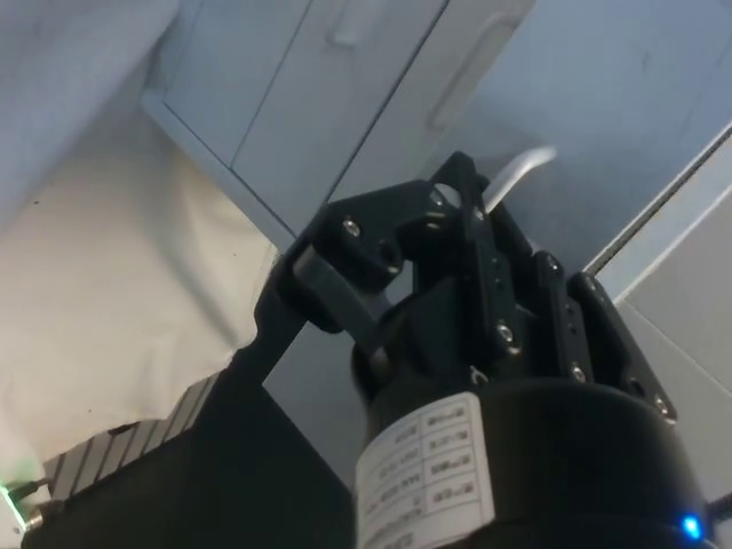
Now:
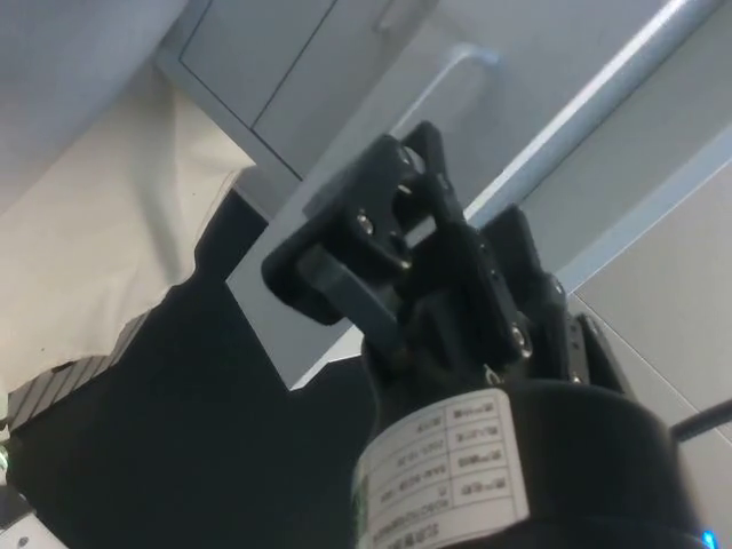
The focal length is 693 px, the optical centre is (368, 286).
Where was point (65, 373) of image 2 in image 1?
[128, 435]
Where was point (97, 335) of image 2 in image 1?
[149, 399]
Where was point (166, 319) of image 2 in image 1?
[240, 384]
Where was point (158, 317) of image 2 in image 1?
[231, 381]
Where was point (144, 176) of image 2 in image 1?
[160, 234]
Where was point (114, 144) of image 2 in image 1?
[113, 200]
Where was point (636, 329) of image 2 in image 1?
out of view
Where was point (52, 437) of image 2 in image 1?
[118, 501]
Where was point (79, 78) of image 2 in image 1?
[34, 127]
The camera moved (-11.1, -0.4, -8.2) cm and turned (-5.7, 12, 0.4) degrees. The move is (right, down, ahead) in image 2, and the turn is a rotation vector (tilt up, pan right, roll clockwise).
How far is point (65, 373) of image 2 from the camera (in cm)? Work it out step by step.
Same point in image 1: (128, 435)
Lens distortion: small
Corrected for the turn = (128, 435) rotated by (5.7, -12, -0.4) degrees = (-43, 378)
Disparity in x = -43 - 65 = -108 px
Pixels from centre = -43 - 368 = -411 px
Depth = (focal length * move right - pixels from centre * move ahead) / disparity = (693 * (-11.1) - (-411) * (-8.2)) / (-108) = (-7692.3 - 3370.2) / (-108) = -11062.5 / (-108) = 102.4 cm
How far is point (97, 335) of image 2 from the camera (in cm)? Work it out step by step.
Same point in image 1: (149, 399)
Lens distortion: small
Corrected for the turn = (149, 399) rotated by (5.7, -12, -0.4) degrees = (-20, 338)
Disparity in x = -20 - 97 = -117 px
Pixels from centre = -20 - 368 = -388 px
Depth = (focal length * move right - pixels from centre * move ahead) / disparity = (693 * (-11.1) - (-388) * (-8.2)) / (-117) = (-7692.3 - 3181.6) / (-117) = -10873.9 / (-117) = 92.9 cm
